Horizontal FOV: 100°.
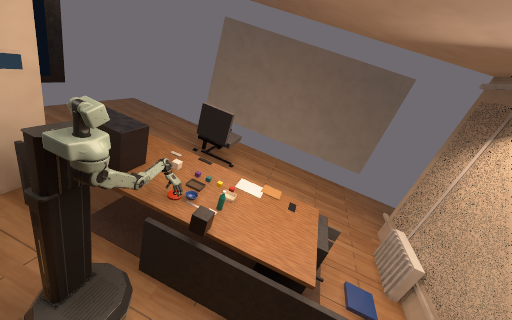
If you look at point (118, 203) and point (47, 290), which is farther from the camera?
point (118, 203)

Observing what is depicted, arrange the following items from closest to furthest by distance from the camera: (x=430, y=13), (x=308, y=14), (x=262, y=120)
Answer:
(x=430, y=13), (x=308, y=14), (x=262, y=120)

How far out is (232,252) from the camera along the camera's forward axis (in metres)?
2.48

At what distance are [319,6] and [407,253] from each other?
301.4 cm

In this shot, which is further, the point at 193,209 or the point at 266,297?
the point at 193,209

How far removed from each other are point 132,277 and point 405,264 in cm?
291.9

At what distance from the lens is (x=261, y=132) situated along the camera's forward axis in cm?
665.3

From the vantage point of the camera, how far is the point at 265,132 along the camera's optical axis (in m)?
6.62

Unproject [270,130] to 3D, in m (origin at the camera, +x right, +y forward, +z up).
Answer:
(0.440, 6.549, 0.896)

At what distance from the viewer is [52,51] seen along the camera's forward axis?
2183 mm

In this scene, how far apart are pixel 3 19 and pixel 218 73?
496.5 cm

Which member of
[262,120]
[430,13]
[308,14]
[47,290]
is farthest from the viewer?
[262,120]

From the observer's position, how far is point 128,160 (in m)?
1.96

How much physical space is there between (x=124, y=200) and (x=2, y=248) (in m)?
1.02

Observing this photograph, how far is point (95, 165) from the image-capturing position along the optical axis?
970 mm

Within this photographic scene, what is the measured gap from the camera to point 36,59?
81.20 inches

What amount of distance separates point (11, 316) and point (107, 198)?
1300 millimetres

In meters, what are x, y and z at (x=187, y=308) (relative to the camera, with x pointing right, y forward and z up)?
(-0.585, 1.842, -1.268)

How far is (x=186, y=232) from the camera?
252.3cm

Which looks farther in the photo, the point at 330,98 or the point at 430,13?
the point at 330,98

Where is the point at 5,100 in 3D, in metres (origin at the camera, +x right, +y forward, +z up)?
(-2.292, 1.974, 0.544)

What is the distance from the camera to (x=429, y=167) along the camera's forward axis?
3.15 meters

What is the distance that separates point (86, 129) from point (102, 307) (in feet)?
4.15
